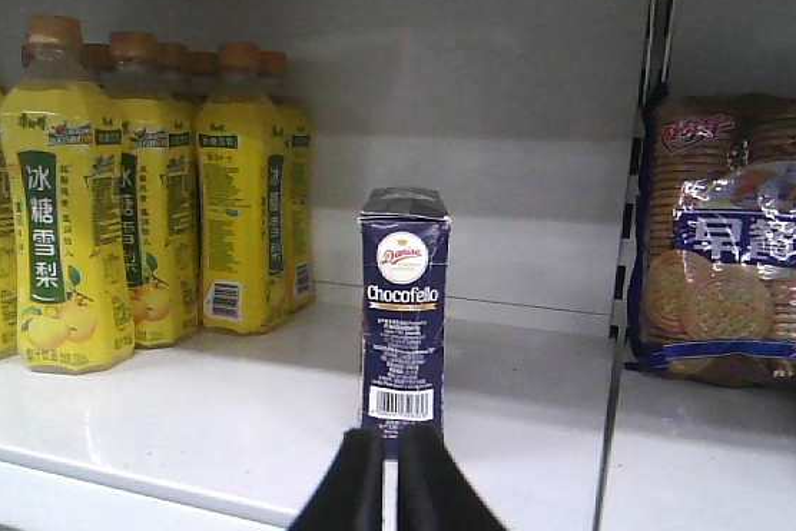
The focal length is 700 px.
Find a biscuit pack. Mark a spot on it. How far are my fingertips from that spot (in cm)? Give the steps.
Where the fingertips would meet: at (385, 478), depth ≈ 12.0 cm
Biscuit pack: at (738, 289), depth ≈ 44.3 cm
Forward = object depth - fingertip depth = 44.3 - 12.0 = 32.3 cm
Right of the fingertips ≈ 22.0 cm
Down from the fingertips ≈ -3.8 cm
Total distance = √(forward² + right² + down²) = √(32.3² + 22.0² + (-3.8)²) = 39.3 cm
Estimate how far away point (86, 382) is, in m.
0.438
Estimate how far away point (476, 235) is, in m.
0.598
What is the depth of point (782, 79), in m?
0.489
